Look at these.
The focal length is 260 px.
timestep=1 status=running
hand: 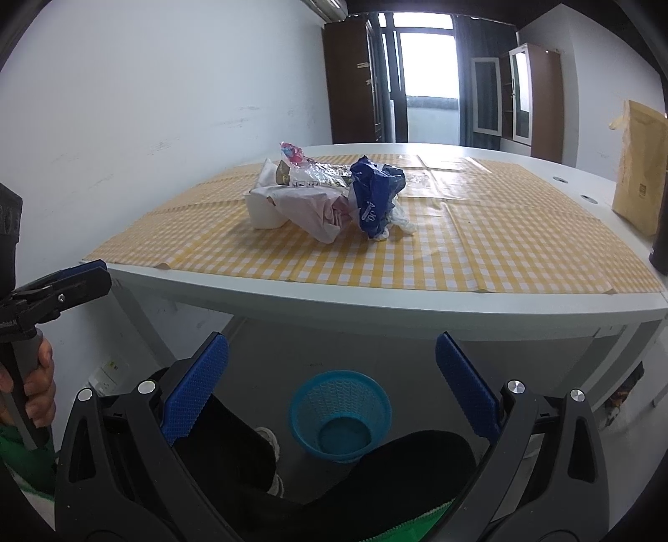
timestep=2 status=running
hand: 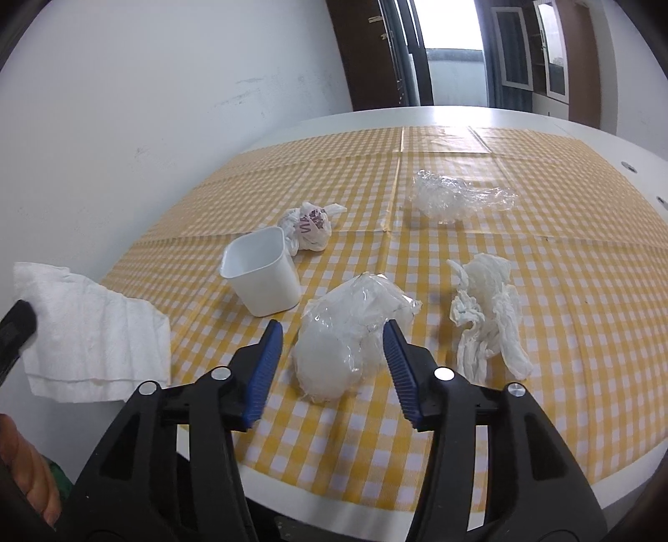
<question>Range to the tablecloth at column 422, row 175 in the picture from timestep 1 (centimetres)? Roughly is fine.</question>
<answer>About 57 cm</answer>
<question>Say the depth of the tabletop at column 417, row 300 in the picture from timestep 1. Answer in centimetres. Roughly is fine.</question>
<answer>About 22 cm</answer>
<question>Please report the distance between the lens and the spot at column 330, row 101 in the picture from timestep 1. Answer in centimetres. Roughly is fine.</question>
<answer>About 220 cm</answer>
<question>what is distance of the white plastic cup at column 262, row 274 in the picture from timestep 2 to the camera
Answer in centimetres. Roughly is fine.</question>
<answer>About 20 cm</answer>
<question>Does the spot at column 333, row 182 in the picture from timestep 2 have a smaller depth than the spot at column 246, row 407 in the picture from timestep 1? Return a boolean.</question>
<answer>True</answer>
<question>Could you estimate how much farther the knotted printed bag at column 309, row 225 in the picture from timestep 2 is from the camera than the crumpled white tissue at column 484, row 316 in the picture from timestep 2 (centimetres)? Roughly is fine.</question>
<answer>About 10 cm</answer>
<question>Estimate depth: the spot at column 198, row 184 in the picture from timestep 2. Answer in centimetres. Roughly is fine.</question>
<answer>About 70 cm</answer>
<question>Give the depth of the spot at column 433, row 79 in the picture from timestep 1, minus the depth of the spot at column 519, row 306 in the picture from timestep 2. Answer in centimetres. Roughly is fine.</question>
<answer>250 cm</answer>
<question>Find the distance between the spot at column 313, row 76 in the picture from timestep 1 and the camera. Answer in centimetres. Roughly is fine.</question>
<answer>About 178 cm</answer>
